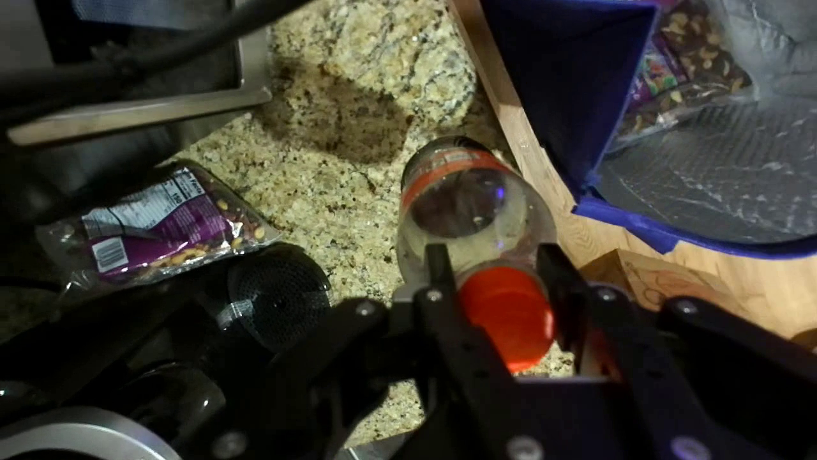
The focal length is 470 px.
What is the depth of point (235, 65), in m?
0.397
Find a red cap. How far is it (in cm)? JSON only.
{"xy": [503, 301], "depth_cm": 13.5}
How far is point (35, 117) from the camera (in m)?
0.229
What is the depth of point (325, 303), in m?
0.528
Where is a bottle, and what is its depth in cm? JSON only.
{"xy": [472, 208], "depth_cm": 19.1}
